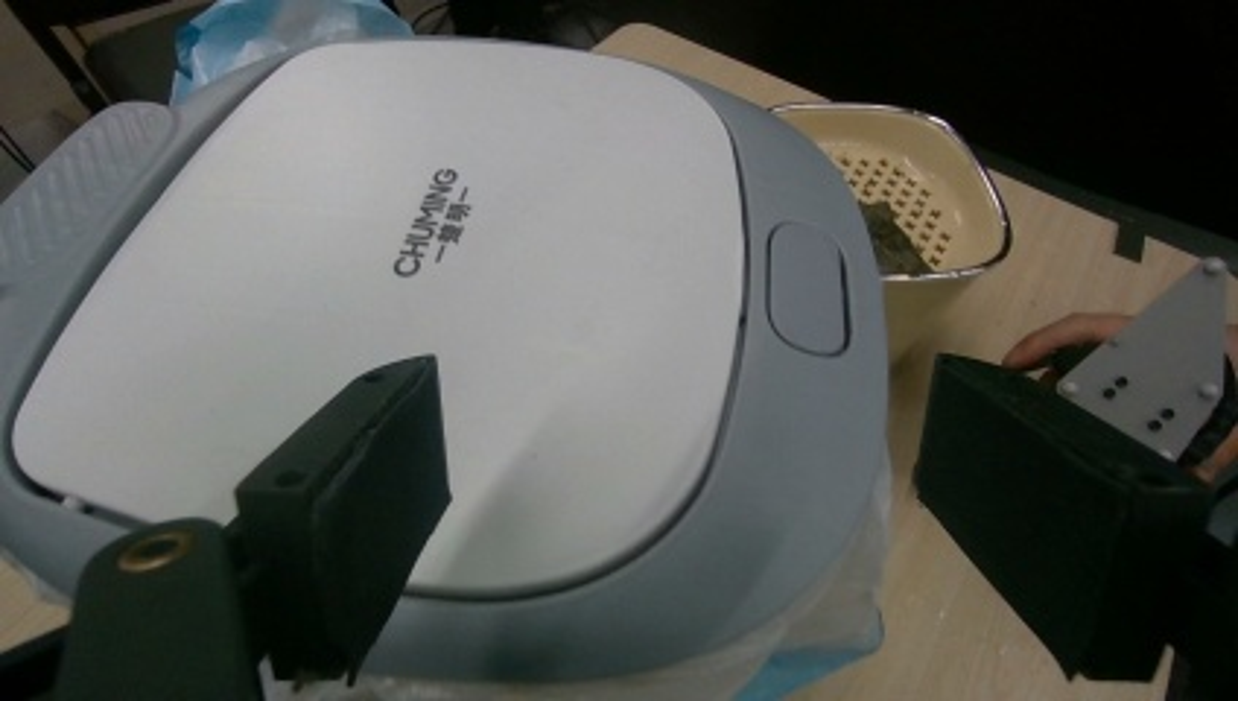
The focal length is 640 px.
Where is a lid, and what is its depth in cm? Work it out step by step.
Location: (462, 202)
Edges: (140, 229), (729, 377)
Apparent span = √((729 - 140)² + (377 - 229)²) = 607 px
True span ≈ 14.6 cm
Distance = focal length × true span / apparent span = 640 × 14.6 / 607 = 15.4 cm
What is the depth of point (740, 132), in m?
0.187
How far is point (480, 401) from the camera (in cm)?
13.7
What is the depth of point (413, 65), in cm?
20.0
